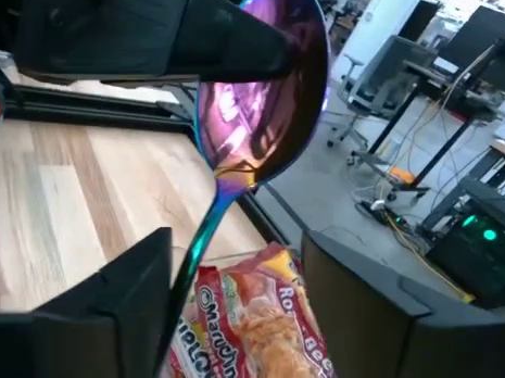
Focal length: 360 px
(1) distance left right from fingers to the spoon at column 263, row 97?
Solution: right: 0.3 inches
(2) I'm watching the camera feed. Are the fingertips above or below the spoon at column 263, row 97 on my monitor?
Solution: below
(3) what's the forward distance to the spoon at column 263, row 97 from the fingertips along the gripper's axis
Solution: 1.0 inches
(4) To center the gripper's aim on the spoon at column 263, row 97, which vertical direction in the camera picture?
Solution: up
